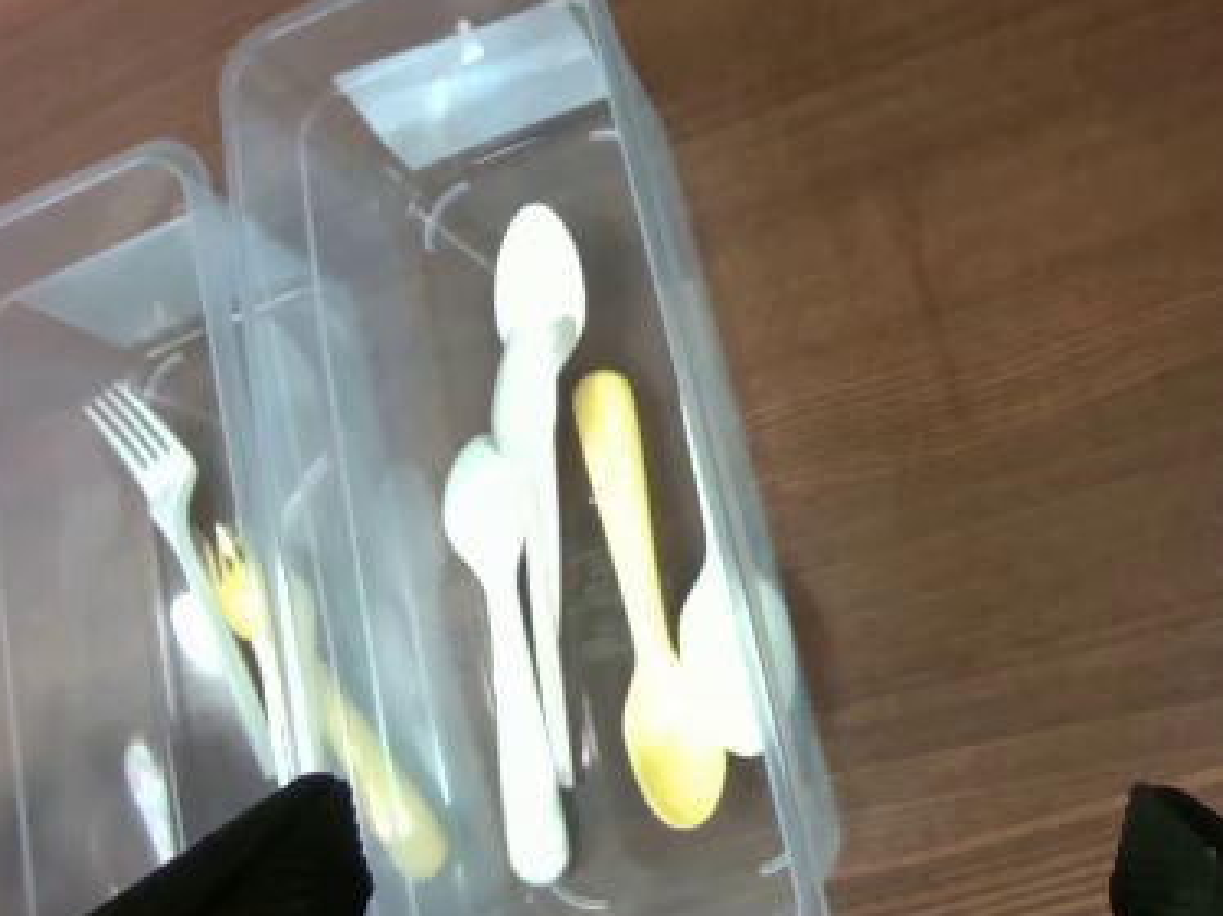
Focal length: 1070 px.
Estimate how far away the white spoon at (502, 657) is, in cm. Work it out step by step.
Physical size ≈ 15.7 cm
Edge pixels: (473, 443), (534, 884)
Size in the image = √((534 − 473)² + (884 − 443)²) = 445 px
Depth = focal length × physical size / size in the image = 1070 × 15.7 / 445 = 37.8 cm
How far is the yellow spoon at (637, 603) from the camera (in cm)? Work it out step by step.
Physical size ≈ 15.8 cm
Edge pixels: (580, 383), (695, 827)
Size in the image = √((695 − 580)² + (827 − 383)²) = 459 px
Depth = focal length × physical size / size in the image = 1070 × 15.8 / 459 = 36.8 cm
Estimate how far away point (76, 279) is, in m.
0.39
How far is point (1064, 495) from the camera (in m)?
0.35
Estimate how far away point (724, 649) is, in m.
0.35
